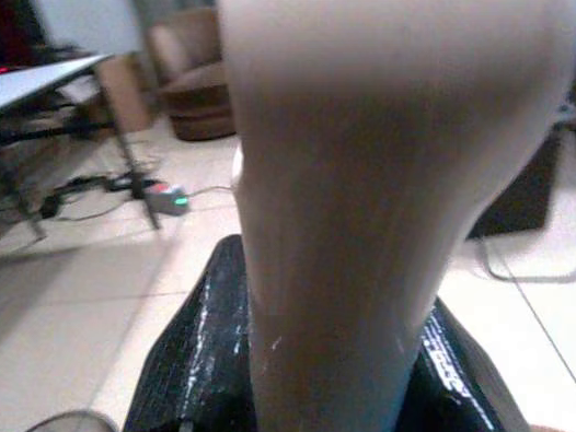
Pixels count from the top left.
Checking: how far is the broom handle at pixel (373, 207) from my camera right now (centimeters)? 4.9 centimeters.
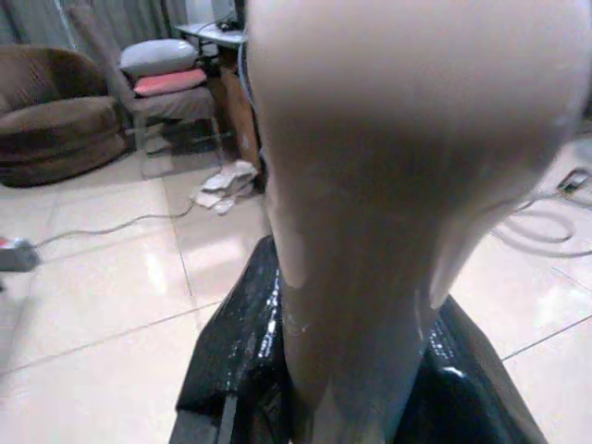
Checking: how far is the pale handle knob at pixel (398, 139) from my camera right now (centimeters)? 4.9 centimeters.
